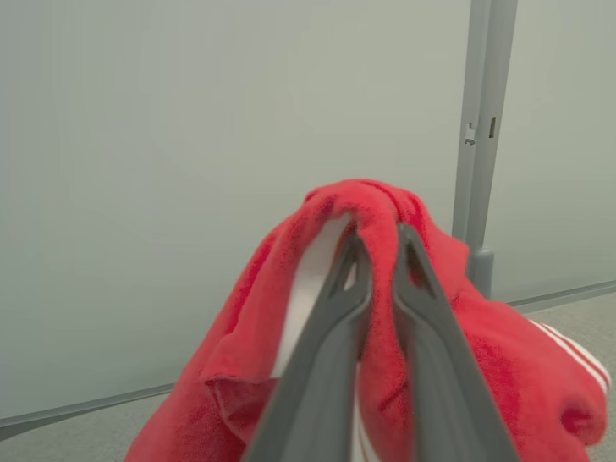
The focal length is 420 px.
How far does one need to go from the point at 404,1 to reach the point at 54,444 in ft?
1.958

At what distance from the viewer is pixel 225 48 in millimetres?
473

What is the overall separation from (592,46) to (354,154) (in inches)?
15.14

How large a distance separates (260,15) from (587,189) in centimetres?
60.6

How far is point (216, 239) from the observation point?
60.2 centimetres

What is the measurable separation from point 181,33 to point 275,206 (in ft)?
0.788

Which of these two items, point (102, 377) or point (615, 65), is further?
point (102, 377)

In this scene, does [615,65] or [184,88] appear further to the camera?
[615,65]

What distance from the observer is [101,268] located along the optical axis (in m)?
0.599

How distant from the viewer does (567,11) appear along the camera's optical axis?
503 millimetres

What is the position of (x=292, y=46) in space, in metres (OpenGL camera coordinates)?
(-0.018, 0.217, -0.481)

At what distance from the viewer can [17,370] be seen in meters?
0.666

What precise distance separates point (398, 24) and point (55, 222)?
0.492 metres

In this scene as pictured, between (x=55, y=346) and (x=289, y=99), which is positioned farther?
(x=55, y=346)

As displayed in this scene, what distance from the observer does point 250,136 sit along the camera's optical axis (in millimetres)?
532

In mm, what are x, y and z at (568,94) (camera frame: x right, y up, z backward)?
(393, 208, -568)

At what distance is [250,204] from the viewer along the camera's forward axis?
58.2 cm

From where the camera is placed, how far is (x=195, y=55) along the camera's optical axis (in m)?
0.473

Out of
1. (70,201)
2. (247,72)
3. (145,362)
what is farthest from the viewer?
(145,362)

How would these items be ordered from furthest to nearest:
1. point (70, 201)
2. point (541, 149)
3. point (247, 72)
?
point (541, 149) → point (70, 201) → point (247, 72)

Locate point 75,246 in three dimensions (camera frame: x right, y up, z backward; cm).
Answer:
(-29.8, -1.9, -57.6)

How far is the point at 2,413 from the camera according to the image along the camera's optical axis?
703 millimetres

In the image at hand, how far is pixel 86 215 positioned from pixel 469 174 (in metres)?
0.534
